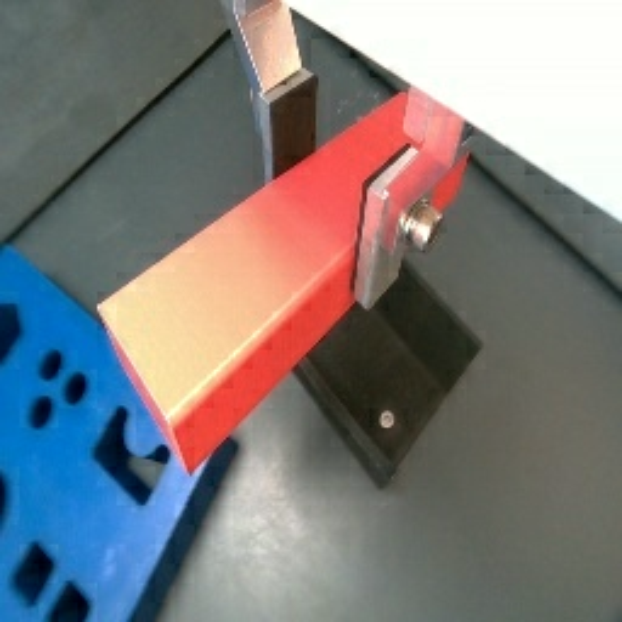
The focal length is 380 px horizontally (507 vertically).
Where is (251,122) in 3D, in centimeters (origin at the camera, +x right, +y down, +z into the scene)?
(-5.4, -14.9, 39.6)

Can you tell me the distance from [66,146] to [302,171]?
339mm

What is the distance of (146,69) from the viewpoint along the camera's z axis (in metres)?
0.398

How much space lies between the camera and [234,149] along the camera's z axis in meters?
0.387

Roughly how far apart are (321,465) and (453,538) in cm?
10.2

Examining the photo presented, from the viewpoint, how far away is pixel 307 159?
6.18 inches

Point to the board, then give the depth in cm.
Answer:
(64, 499), 25.3 cm

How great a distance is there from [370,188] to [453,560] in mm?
238

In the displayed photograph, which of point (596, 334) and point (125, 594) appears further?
point (596, 334)

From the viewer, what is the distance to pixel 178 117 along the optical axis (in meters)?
0.406

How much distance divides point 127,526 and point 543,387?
0.312 m

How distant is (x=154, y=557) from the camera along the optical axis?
0.238 m

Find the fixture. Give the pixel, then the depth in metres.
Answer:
(389,406), 0.294 metres

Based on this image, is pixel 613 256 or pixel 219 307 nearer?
pixel 219 307

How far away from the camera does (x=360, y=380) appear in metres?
0.302

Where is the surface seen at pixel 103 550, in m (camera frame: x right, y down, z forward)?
(-0.129, 0.114, 0.242)

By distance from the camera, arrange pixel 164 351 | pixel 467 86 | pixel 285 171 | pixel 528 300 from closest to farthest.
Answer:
pixel 467 86
pixel 164 351
pixel 285 171
pixel 528 300

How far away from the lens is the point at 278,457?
29.8 cm

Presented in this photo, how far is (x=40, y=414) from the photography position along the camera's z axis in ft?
0.920
